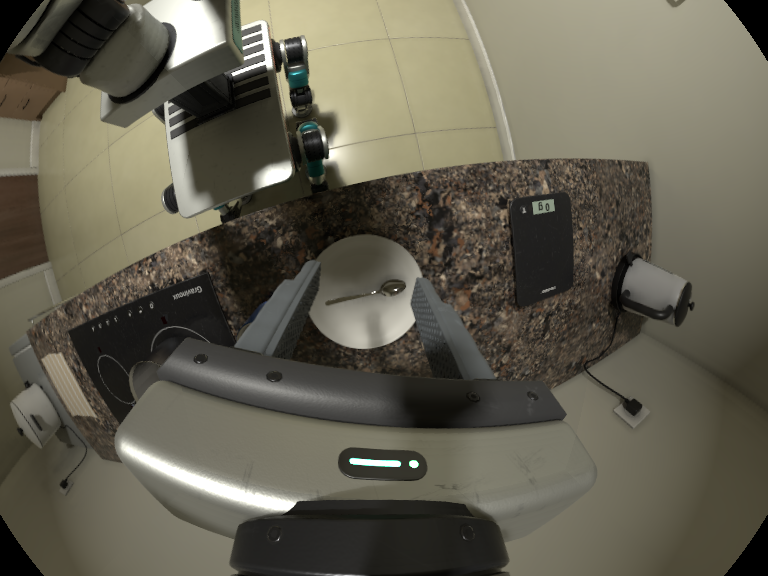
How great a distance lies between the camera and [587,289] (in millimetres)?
543

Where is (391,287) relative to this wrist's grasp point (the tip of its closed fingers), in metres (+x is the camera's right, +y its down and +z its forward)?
(0.026, 0.003, 0.247)

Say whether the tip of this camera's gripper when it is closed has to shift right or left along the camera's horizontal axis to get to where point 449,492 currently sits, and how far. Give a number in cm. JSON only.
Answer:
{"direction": "right", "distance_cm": 2.7}

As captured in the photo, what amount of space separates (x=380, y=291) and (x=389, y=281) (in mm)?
23

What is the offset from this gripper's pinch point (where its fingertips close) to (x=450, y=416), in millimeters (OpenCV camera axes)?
(31, 38, -142)

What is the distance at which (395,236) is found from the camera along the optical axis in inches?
17.29

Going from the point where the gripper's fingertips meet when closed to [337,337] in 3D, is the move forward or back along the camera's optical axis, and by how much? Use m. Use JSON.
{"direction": "forward", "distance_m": 0.249}

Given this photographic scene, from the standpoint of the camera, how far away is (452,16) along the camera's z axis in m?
0.97

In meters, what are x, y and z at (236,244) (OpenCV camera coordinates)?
(-0.248, -0.073, 0.401)

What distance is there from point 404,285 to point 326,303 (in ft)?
0.44

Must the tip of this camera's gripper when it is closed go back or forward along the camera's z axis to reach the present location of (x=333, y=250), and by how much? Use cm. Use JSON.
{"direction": "forward", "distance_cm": 20.6}

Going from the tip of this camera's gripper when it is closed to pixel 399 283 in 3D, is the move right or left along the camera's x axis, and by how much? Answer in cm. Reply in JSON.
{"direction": "right", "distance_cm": 3.9}

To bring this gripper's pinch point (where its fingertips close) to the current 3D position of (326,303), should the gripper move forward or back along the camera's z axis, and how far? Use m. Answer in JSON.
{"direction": "forward", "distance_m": 0.237}

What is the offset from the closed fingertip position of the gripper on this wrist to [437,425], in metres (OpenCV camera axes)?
(0.027, 0.040, -0.145)

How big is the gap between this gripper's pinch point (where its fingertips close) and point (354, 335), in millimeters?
276

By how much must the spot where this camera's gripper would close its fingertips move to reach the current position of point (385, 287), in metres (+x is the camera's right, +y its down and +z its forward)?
(0.016, 0.003, 0.244)

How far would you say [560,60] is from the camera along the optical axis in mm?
613

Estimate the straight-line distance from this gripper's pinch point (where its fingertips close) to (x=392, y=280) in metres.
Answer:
0.24

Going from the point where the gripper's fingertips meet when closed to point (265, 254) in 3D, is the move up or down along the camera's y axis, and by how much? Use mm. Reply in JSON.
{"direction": "up", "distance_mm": 52}
